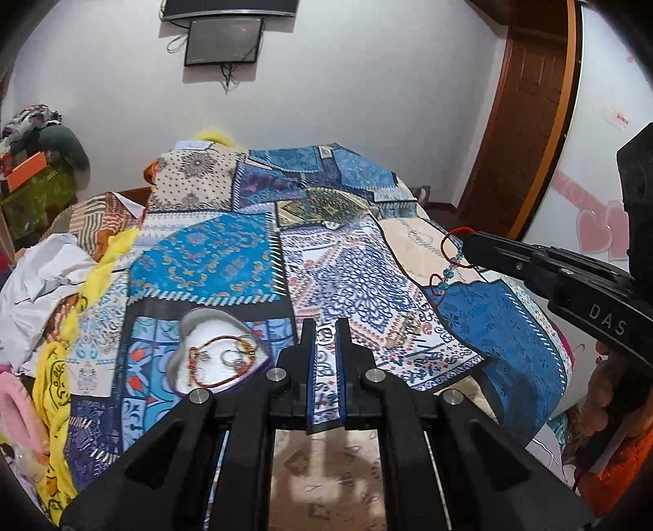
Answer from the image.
1. How far is point (436, 145) from point (161, 192)? Use cm. Just the number.
194.6
2. So which is further, point (367, 355) or point (476, 74)?
point (476, 74)
3. I want the one farther from the camera, point (161, 192) or point (306, 358).
point (161, 192)
4. How much is the distance from point (476, 74) to point (367, 355)? Use cm. Just the number.
234.4
5. Tell me how far into the scene point (178, 388) sits, measured from the camera. Use cm. Just the number.
16.8
6. Say the depth of point (332, 271). Use cm. Just the number.
31.9
